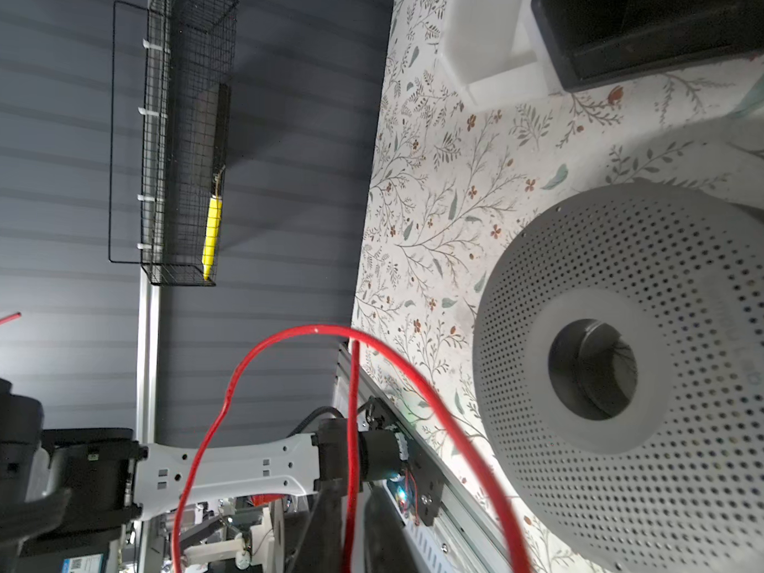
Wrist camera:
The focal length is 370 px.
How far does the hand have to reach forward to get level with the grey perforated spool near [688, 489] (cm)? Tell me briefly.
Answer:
5.1cm or so.
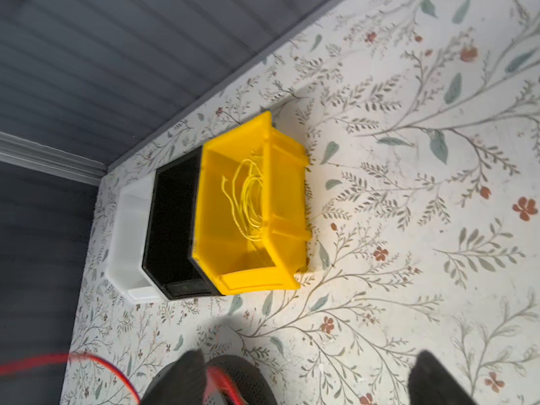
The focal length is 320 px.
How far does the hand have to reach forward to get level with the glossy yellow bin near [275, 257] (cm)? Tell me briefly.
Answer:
19.7cm or so.
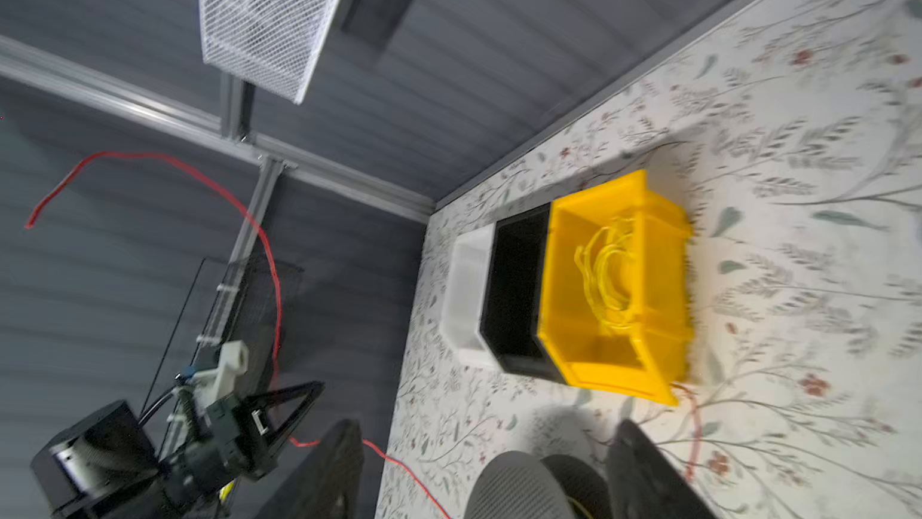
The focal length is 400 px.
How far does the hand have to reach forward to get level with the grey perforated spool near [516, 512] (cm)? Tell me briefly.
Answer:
16.0cm or so.
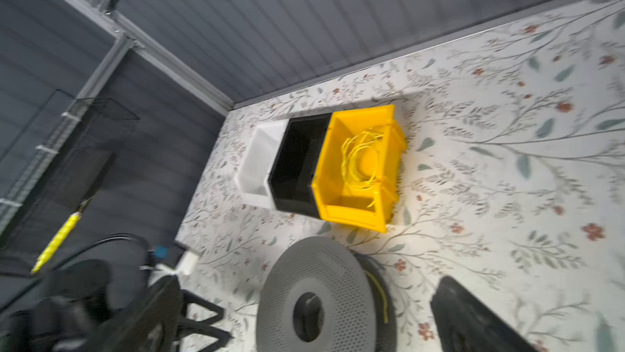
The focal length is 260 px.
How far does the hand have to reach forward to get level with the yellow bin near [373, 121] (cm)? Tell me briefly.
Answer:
35.7cm or so.
